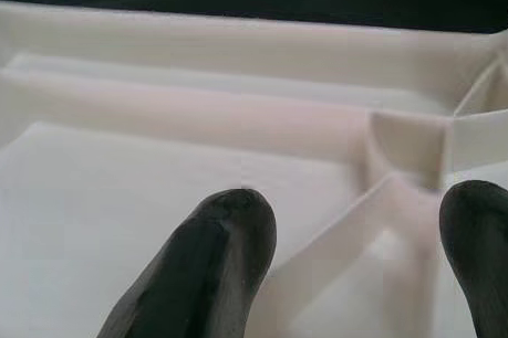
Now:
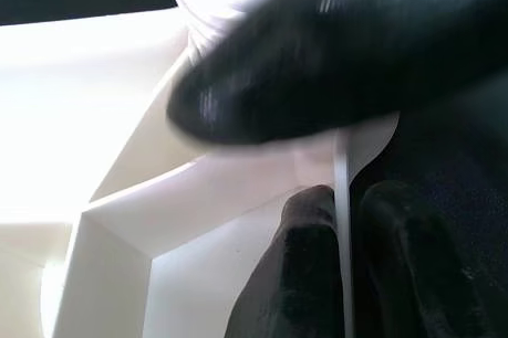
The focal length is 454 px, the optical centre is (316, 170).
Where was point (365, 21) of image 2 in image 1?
out of view
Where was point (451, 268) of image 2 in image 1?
on the gripper
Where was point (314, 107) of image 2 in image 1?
out of view
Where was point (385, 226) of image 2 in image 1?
on the gripper
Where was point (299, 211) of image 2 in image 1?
on the gripper
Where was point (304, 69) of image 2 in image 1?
out of view
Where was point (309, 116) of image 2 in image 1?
out of view
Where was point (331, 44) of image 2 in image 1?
out of view
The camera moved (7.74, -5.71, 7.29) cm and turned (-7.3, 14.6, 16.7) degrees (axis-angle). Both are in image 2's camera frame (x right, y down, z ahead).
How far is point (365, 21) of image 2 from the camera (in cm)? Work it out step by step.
Same point in image 1: out of view, so can't triangulate
Depth by eye ≈ 6.5 cm
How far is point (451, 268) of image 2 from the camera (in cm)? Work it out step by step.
Same point in image 1: it moves with the camera, so can't triangulate
Depth by eye ≈ 6.5 cm
